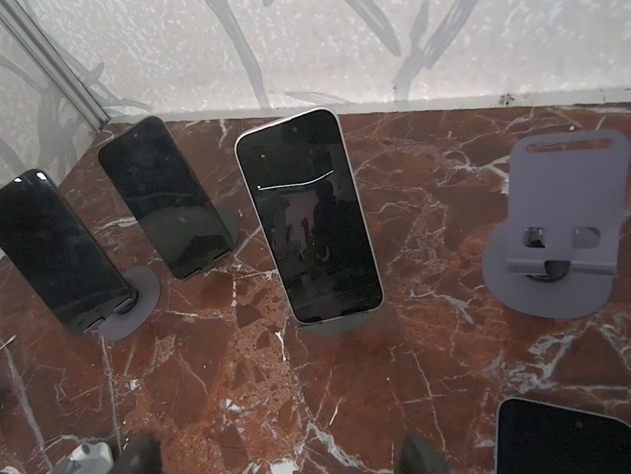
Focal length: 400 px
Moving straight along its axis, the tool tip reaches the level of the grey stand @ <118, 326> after 28cm.
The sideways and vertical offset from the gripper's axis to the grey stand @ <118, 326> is 17cm left and 20cm down.
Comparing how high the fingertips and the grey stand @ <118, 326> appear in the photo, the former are lower.
